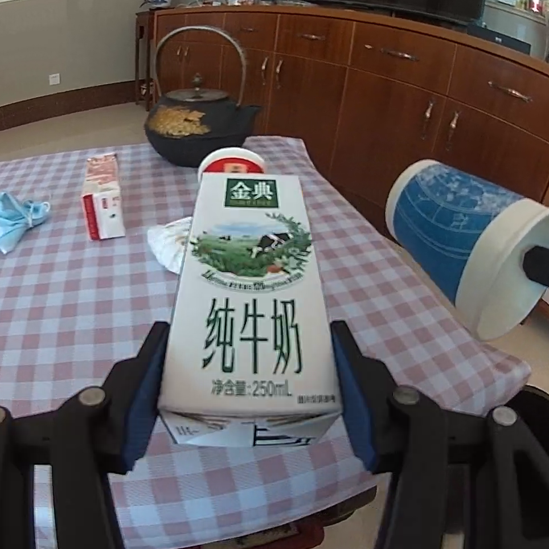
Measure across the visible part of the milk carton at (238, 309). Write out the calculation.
True size ≈ 5.1 cm
Endpoints: (174, 309), (325, 311)
Size in pixels = √((325 - 174)² + (311 - 309)²) = 151 px
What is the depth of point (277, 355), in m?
0.10
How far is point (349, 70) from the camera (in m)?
1.08
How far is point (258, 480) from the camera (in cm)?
15.4
